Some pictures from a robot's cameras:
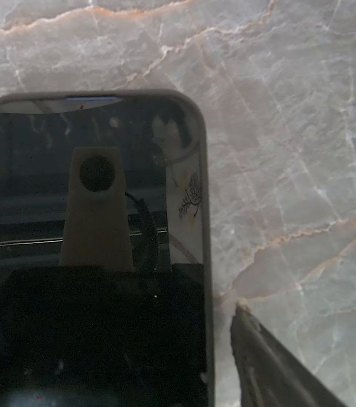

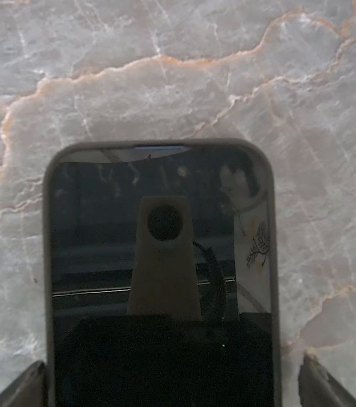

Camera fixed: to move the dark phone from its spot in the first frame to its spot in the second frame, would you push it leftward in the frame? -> no
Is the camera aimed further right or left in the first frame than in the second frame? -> right
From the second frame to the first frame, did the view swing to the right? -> yes
